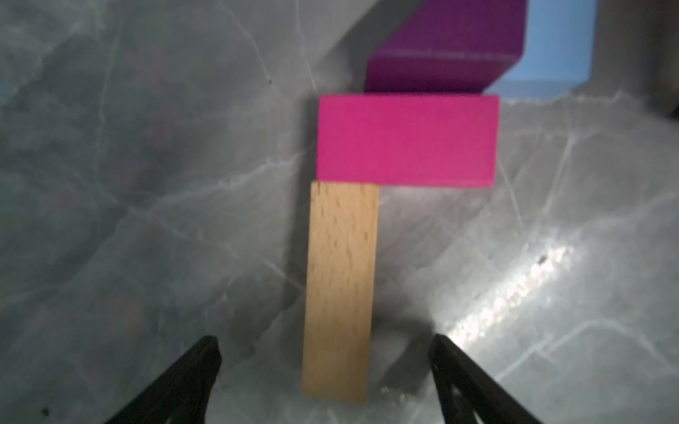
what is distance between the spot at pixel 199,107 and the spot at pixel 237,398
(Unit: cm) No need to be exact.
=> 12 cm
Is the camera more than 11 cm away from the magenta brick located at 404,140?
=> nope
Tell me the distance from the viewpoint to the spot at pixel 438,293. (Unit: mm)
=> 96 mm
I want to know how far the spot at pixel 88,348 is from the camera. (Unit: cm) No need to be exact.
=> 11 cm
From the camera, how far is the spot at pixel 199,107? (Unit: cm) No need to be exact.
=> 10 cm
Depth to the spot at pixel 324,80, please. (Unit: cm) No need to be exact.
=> 10 cm
